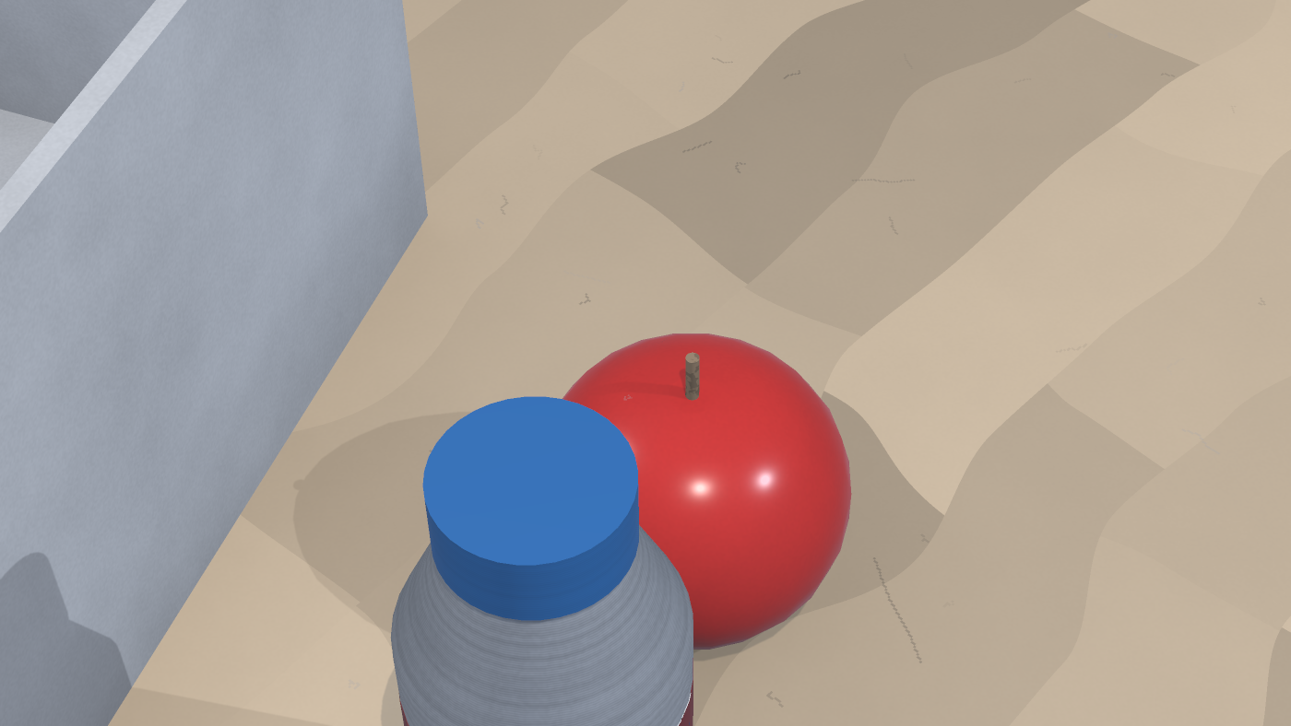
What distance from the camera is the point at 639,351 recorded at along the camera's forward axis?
40.9 centimetres

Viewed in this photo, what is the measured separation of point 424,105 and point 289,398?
0.104 meters

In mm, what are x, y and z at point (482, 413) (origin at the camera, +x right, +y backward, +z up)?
(-23, -313, -7)

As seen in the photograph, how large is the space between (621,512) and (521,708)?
35 mm

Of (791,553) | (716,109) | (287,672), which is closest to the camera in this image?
(791,553)

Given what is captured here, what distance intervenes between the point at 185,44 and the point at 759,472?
0.408ft

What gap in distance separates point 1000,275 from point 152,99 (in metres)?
0.206

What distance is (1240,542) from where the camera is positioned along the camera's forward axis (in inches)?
17.43

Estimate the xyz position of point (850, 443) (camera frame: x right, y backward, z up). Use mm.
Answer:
(43, -461, -17)

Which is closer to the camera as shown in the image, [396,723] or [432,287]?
[396,723]

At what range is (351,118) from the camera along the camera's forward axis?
1.479 feet

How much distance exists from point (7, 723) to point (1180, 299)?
0.868 feet

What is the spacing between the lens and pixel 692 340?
0.411m

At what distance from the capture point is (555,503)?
0.302m

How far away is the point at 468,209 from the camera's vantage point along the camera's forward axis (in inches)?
20.01

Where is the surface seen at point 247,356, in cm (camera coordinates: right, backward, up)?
(-7.9, -43.3, 0.1)

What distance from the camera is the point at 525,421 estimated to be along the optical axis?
1.024 ft

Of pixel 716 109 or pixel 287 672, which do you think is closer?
pixel 287 672

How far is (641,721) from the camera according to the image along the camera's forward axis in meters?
0.321

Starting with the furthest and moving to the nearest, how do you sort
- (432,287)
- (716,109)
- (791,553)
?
(716,109) > (432,287) > (791,553)

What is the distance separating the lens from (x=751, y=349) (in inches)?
16.17

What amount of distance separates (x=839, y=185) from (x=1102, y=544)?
0.376 feet

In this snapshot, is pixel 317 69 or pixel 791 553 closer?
pixel 791 553
